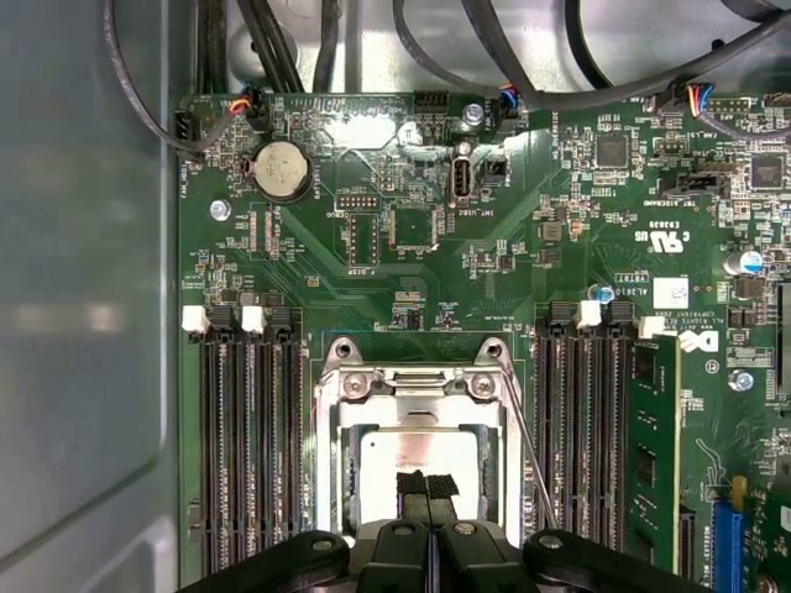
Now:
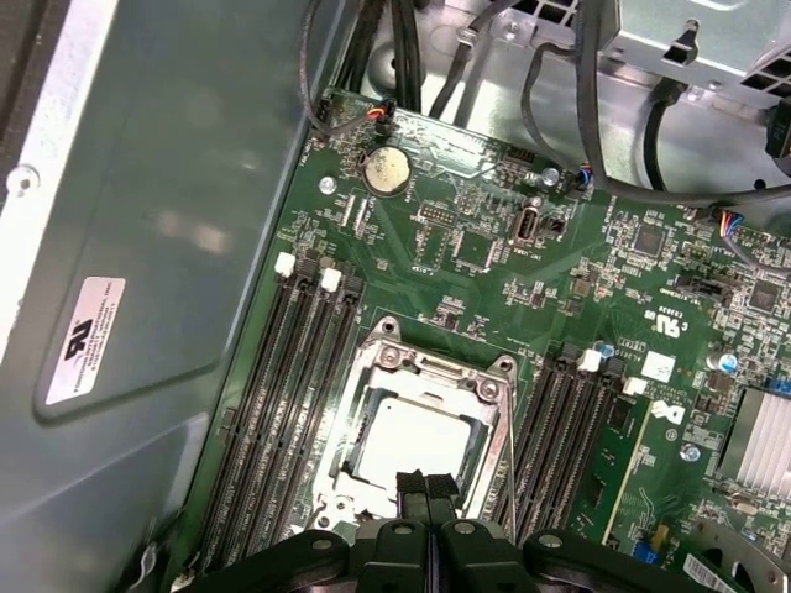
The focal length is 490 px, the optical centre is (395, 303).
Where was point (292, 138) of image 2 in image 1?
[159, 169]
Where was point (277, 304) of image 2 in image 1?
[206, 366]
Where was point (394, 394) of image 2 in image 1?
[374, 427]
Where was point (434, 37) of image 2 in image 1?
[292, 2]
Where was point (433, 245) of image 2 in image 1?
[363, 238]
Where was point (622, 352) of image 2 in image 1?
[623, 290]
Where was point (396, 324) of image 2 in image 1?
[351, 344]
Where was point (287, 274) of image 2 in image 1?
[201, 329]
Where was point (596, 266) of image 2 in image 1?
[560, 200]
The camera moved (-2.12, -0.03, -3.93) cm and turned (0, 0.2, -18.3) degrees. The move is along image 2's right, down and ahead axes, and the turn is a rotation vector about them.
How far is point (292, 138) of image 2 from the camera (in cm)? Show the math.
Same point in image 1: (159, 169)
Lens distortion: small
With the camera's turn undone = (159, 169) rotated by (0, -0.2, 18.3) degrees = (211, 101)
Disparity in x = 211 - 292 = -81 px
Pixels from centre = 211 - 395 = -184 px
Depth = (focal length × move right - pixels from centre × move ahead) / disparity = (490 × (-2.12) - (-184) × (-3.93)) / (-81) = (-1038.8 - 723.12) / (-81) = -1761.92 / (-81) = 21.8 cm
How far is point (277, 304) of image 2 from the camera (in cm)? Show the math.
Same point in image 1: (206, 366)
Lens distortion: small
With the camera's turn undone = (206, 366) rotated by (0, -0.2, 18.3) degrees = (194, 303)
Disparity in x = 194 - 277 = -83 px
Pixels from centre = 194 - 395 = -201 px
Depth = (focal length × move right - pixels from centre × move ahead) / disparity = (490 × (-2.12) - (-201) × (-3.93)) / (-83) = (-1038.8 - 789.93) / (-83) = -1828.73 / (-83) = 22.0 cm
